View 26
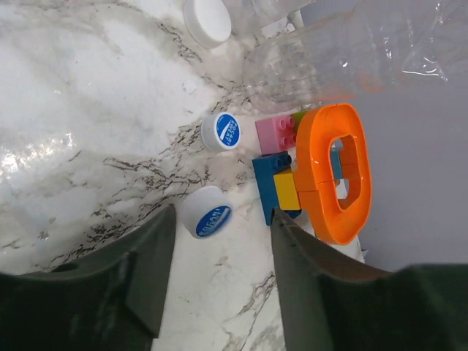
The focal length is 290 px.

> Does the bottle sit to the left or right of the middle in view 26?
Right.
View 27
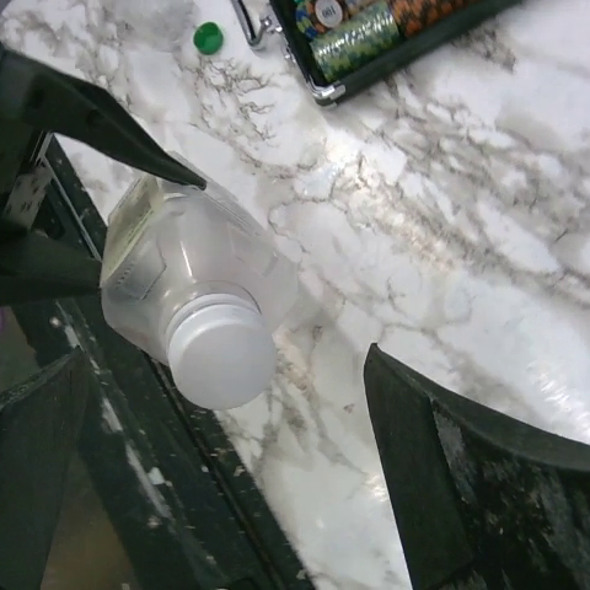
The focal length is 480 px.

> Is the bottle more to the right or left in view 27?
Left.
